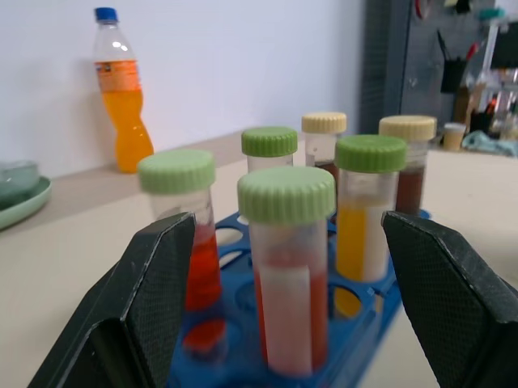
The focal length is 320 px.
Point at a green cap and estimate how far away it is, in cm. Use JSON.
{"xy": [281, 196], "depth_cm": 10.6}
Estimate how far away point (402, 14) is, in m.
1.015
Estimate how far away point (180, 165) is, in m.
0.138
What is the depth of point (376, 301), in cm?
17.2
